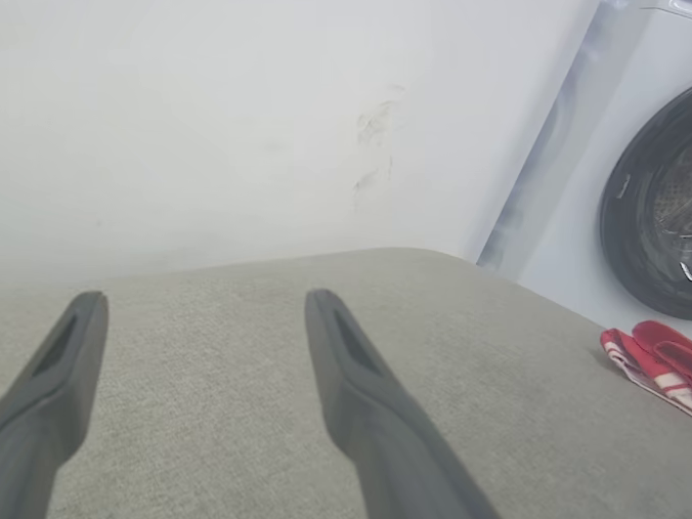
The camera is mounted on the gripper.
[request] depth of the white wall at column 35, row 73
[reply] From where the picture was taken, the white wall at column 35, row 73 is about 40.4 cm away.
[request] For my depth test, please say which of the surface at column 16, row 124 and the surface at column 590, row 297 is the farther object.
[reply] Comparing how far the surface at column 16, row 124 and the surface at column 590, row 297 are from the camera, the farther is the surface at column 590, row 297.
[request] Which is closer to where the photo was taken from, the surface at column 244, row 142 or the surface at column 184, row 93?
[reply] Of the surface at column 244, row 142 and the surface at column 184, row 93, the lower depth value goes to the surface at column 184, row 93.
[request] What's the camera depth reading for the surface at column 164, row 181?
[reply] The camera depth at the surface at column 164, row 181 is 55.4 cm.
